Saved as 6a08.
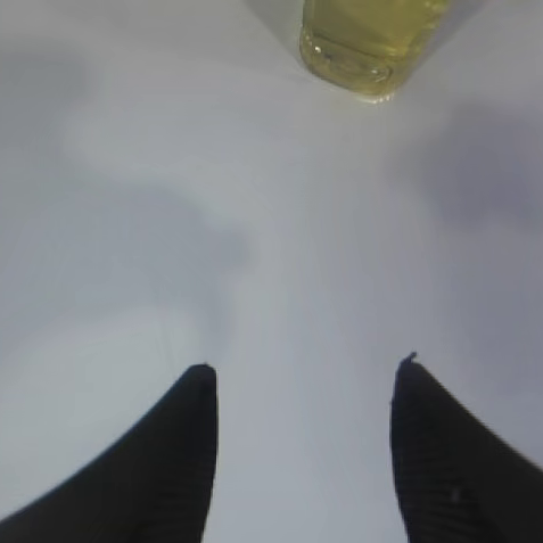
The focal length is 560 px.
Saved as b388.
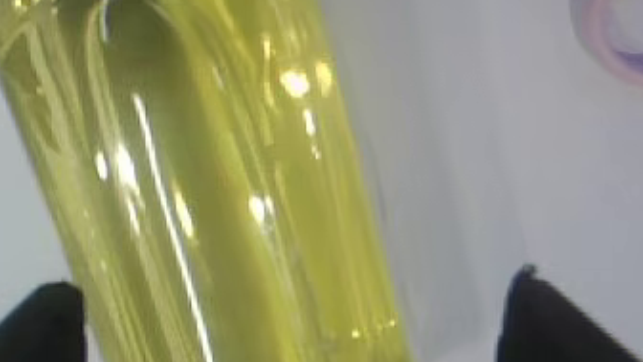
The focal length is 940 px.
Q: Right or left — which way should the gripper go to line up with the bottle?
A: left
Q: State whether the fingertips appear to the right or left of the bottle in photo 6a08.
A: left
